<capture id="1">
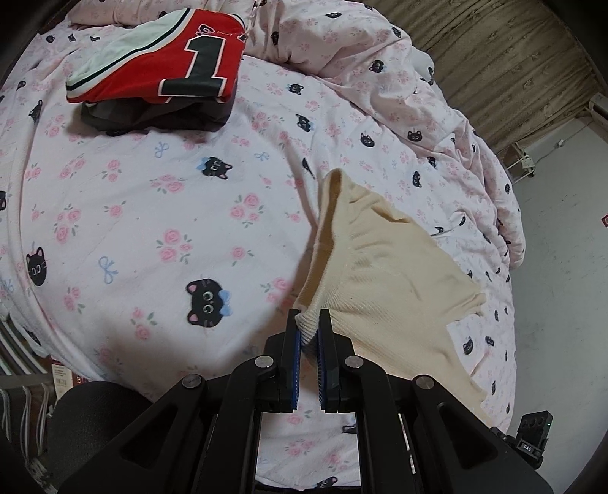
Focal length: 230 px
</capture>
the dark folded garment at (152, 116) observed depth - 16.0 cm
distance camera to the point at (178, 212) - 15.4 cm
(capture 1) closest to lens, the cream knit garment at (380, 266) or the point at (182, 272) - the point at (182, 272)
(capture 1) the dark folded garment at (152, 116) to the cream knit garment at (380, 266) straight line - 28.4 cm
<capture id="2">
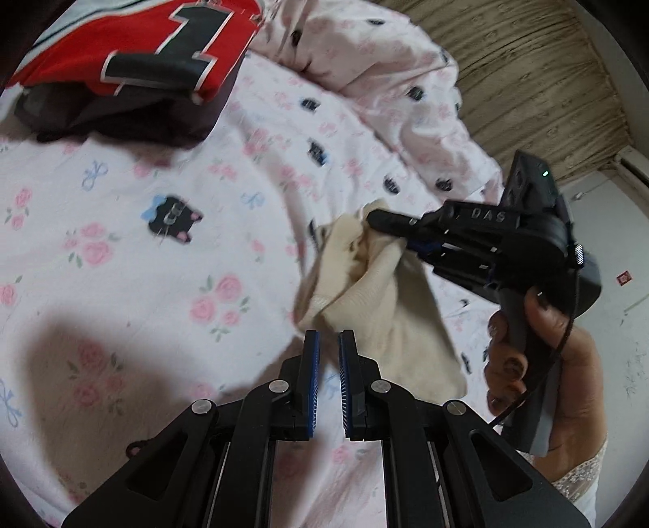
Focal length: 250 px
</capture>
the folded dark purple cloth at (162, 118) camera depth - 11.1 cm
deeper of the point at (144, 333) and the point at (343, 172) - the point at (343, 172)
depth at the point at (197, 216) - 11.8 cm
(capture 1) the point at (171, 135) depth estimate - 17.7 cm
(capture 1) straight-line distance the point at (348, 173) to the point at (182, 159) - 20.9 cm
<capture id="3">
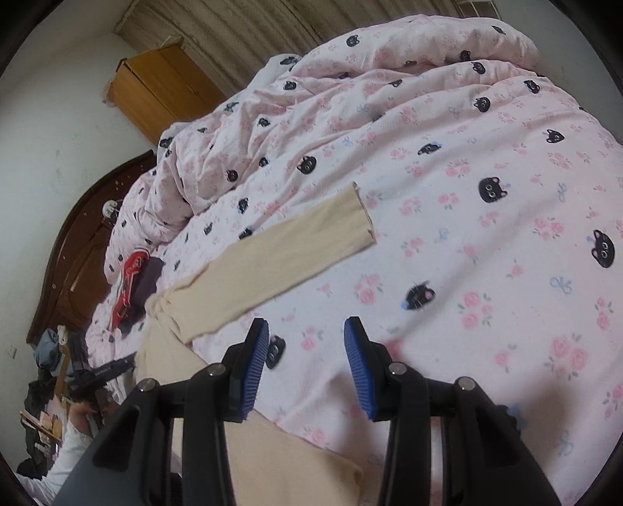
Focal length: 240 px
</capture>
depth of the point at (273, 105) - 43.9 cm
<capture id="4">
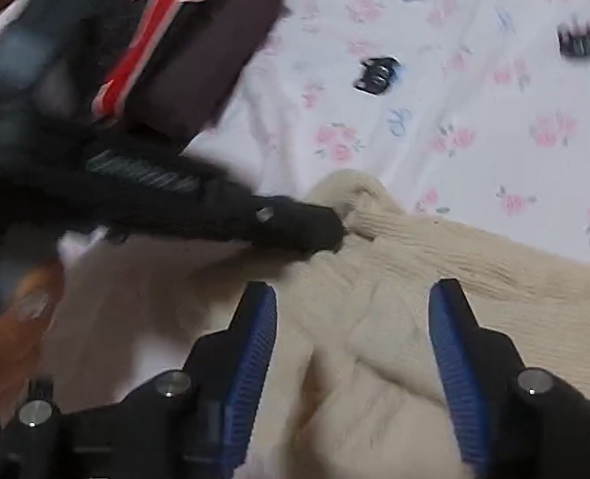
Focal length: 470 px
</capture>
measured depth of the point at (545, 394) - 7.2 cm
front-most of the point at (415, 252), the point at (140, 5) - the point at (415, 252)
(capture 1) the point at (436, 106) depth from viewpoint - 35.8 cm
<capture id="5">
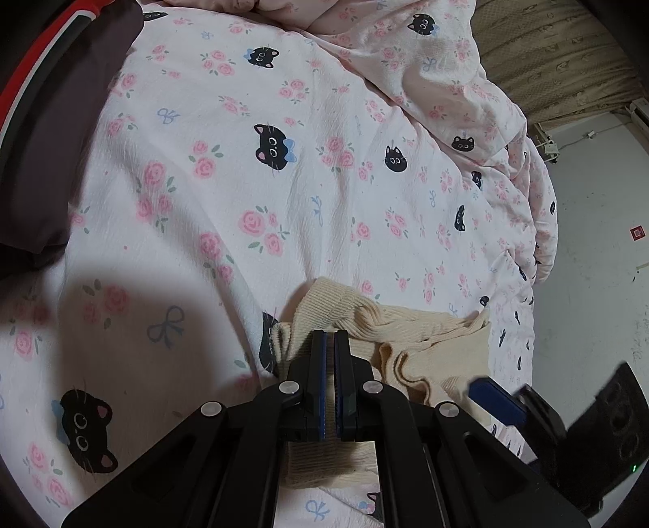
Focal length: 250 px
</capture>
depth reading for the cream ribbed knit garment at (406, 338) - 14.9 cm
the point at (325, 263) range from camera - 14.6 cm
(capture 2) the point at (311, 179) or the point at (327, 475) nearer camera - the point at (327, 475)
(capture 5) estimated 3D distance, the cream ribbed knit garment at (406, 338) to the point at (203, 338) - 11.8 cm
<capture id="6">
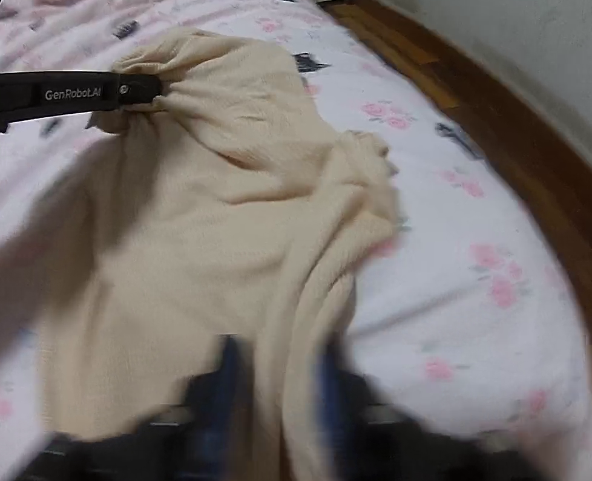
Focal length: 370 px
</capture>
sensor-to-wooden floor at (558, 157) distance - 81.3 cm
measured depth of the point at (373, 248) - 13.2 cm
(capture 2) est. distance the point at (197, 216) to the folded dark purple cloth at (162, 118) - 7.9 cm
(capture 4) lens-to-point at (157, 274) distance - 23.3 cm
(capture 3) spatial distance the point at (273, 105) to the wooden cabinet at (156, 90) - 163.7 cm
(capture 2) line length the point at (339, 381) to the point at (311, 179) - 17.0 cm
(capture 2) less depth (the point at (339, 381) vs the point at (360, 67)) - the point at (339, 381)
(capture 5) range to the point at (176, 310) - 8.9 cm
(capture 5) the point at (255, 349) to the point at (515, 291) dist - 46.1 cm
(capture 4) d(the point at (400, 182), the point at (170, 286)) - 12.2 cm
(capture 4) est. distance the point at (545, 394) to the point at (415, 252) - 10.9 cm
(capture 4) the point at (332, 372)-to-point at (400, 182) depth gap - 6.0 cm
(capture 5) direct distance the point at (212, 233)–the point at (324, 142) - 11.9 cm
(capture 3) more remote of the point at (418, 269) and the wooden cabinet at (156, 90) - the wooden cabinet at (156, 90)
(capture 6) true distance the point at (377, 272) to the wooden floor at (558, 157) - 99.7 cm
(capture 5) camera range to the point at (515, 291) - 36.3 cm
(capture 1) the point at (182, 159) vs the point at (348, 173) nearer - the point at (182, 159)
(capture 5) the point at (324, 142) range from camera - 16.9 cm
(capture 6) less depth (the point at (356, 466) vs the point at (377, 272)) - the point at (356, 466)
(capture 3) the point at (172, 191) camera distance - 57.4 cm
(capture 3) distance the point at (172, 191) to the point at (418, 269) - 64.3 cm
